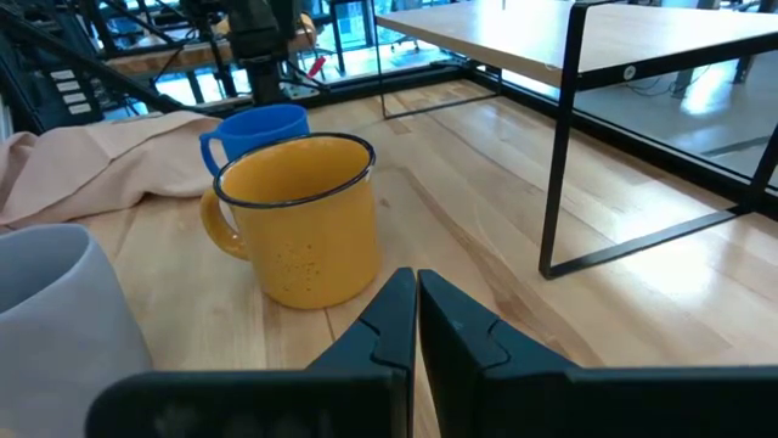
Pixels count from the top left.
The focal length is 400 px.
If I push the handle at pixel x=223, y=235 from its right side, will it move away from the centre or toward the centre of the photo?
away from the centre
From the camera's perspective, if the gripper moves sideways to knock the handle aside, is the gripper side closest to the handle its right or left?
left
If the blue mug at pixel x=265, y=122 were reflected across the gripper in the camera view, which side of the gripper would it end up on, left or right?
right
